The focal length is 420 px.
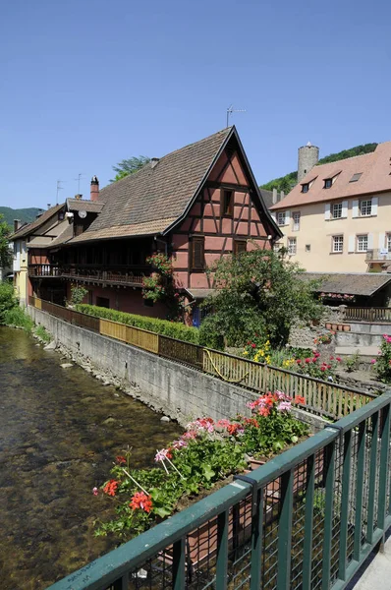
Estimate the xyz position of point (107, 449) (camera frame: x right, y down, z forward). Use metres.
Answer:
(-2.43, 4.27, 11.62)

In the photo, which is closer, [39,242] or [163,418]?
[163,418]

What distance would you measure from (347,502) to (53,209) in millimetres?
40209

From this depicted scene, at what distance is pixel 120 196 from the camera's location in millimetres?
29547

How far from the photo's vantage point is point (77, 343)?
22328 millimetres

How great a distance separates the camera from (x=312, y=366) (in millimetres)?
11398

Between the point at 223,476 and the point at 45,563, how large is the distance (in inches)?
147

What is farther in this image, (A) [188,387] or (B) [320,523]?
(A) [188,387]

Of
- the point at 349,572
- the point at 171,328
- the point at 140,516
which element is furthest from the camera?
the point at 171,328

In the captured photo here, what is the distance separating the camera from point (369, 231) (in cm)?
3075

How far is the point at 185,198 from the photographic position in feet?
67.8

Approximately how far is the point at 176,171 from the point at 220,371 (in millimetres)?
14909

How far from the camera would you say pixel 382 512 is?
3.14m

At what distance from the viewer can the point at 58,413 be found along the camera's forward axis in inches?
566

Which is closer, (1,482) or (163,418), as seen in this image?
(1,482)

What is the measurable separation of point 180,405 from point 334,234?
24.6 m

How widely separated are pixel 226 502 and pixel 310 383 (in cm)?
825

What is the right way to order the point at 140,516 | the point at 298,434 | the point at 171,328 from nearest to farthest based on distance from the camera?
the point at 140,516, the point at 298,434, the point at 171,328

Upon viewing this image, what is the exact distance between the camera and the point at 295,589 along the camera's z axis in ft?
8.65

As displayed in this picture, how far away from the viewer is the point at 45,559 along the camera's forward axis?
7379 millimetres

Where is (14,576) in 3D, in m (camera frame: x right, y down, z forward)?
(-2.99, 4.64, 6.95)

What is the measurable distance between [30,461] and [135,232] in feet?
43.6

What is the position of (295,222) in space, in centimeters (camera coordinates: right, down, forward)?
(884, -640, 3738)
